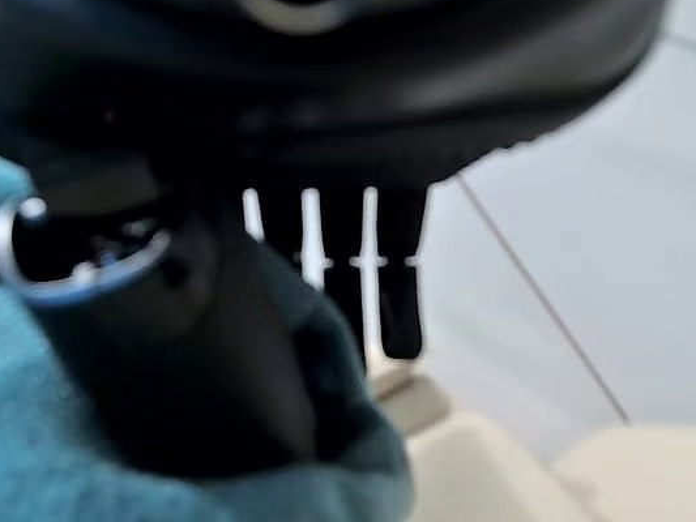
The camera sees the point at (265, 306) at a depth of 2.4 inches.
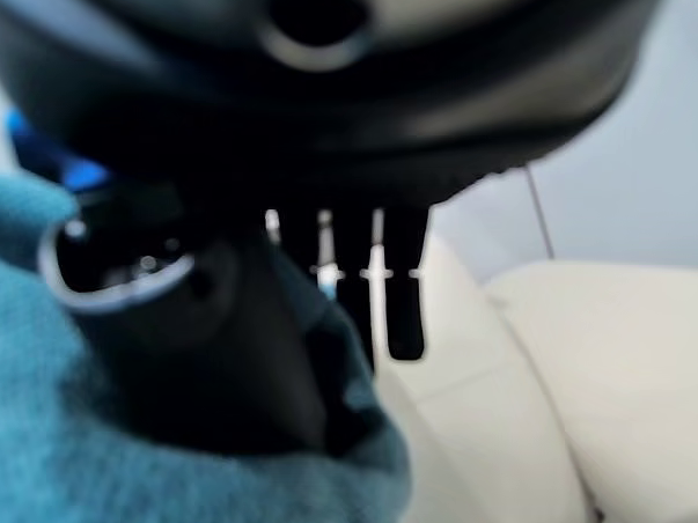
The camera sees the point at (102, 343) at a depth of 1.9 inches.
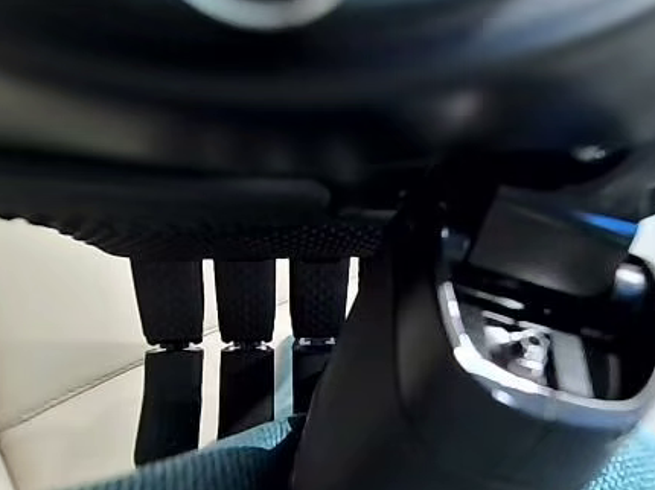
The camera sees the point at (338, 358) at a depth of 2.8 inches.
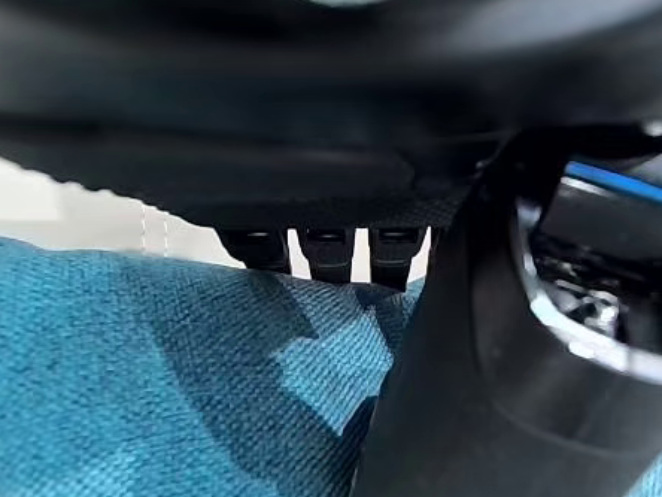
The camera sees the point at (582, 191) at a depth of 2.1 inches.
